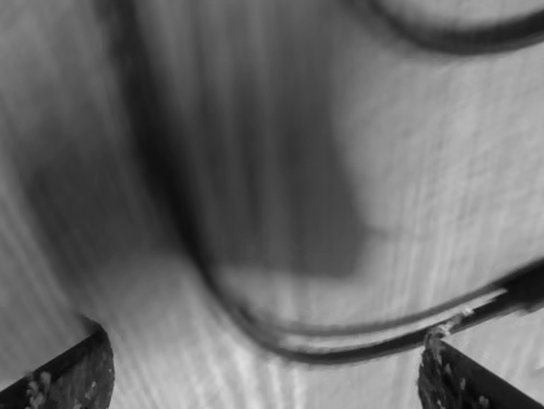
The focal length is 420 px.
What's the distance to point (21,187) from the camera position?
2.8 inches
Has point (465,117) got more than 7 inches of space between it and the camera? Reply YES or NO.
NO
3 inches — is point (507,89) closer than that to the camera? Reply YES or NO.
NO
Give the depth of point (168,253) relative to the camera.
3.5 inches
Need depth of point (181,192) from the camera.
3.2 inches
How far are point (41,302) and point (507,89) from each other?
4.4 inches
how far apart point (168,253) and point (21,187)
1.2 inches
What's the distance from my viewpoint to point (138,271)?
3.5 inches
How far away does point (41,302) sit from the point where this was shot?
3.3 inches
